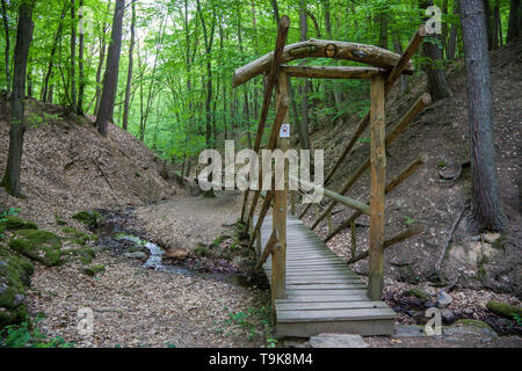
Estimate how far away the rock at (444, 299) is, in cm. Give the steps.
Edge pixels: (443, 290), (443, 307)
Actual span ≈ 30.3 cm
Apparent span = 307 − 290 = 17 px
Focal length ≈ 300 px
Distance = focal length × actual span ÷ apparent span = 300 × 30.3 ÷ 17 = 534.7 cm
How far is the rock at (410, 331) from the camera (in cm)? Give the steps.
Edge pixels: (393, 335), (426, 335)
Actual span ≈ 37.8 cm
Apparent span = 426 − 393 = 33 px
Distance = focal length × actual span ÷ apparent span = 300 × 37.8 ÷ 33 = 343.6 cm
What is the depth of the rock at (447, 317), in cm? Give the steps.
Edge pixels: (447, 308), (447, 324)
Actual span ≈ 25.1 cm
Apparent span = 324 − 308 = 16 px
Distance = focal length × actual span ÷ apparent span = 300 × 25.1 ÷ 16 = 470.6 cm
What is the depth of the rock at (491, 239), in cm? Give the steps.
Edge pixels: (483, 236), (501, 236)
Actual span ≈ 34.9 cm
Apparent span = 501 − 483 = 18 px
Distance = focal length × actual span ÷ apparent span = 300 × 34.9 ÷ 18 = 581.7 cm
